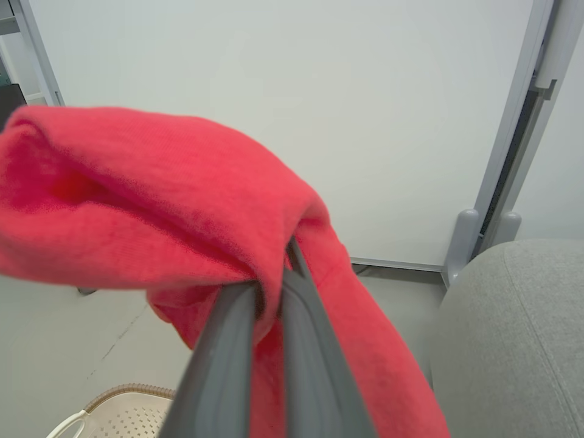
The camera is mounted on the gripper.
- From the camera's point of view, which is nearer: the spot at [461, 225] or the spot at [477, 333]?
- the spot at [477, 333]
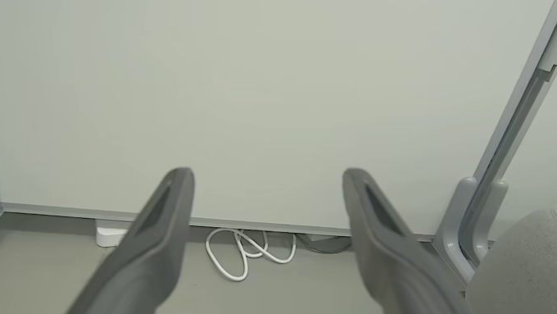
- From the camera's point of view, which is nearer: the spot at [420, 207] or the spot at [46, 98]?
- the spot at [46, 98]
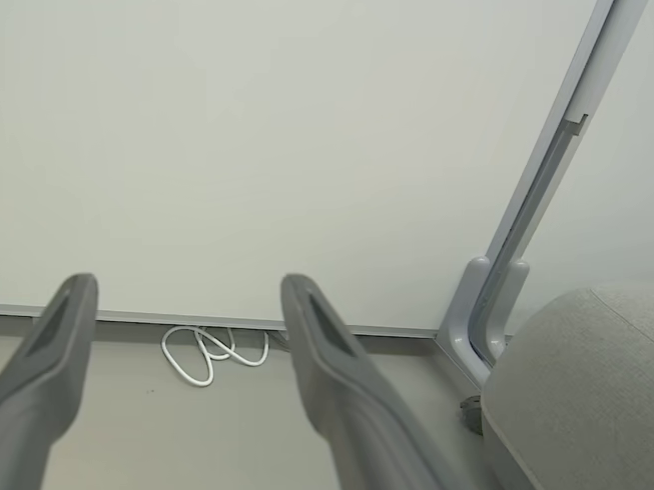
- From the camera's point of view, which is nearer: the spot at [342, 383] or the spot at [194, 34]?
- the spot at [342, 383]
